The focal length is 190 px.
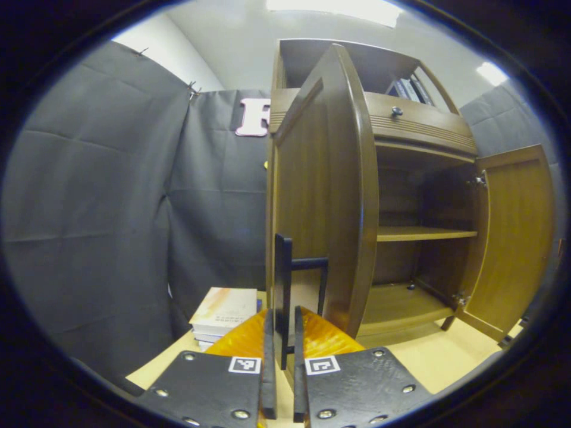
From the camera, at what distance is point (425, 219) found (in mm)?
662

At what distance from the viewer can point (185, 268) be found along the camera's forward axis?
93.8 centimetres

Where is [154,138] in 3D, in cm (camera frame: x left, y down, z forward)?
(68.0, -45.3, 74.7)

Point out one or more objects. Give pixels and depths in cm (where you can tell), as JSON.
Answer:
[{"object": "shoe cabinet", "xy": [419, 128], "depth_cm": 35.6}, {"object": "light wooden table", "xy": [436, 363]}, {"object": "shelf", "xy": [424, 233]}]

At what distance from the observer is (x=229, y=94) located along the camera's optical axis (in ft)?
3.542

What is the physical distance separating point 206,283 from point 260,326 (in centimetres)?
104.7

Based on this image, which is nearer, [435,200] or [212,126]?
[435,200]

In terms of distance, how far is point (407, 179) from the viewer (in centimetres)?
70.4

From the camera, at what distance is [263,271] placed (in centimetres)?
103.1

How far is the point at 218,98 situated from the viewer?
3.464 feet

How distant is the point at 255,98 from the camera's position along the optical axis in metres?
1.092

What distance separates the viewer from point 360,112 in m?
0.100

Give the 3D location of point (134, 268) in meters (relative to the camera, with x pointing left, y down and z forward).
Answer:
(0.659, 0.267, 0.603)

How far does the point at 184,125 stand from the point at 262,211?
31.96 inches

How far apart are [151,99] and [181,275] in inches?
45.90

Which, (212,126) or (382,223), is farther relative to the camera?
(212,126)

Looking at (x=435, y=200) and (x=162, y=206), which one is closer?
(x=435, y=200)

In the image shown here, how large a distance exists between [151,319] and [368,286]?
1007mm
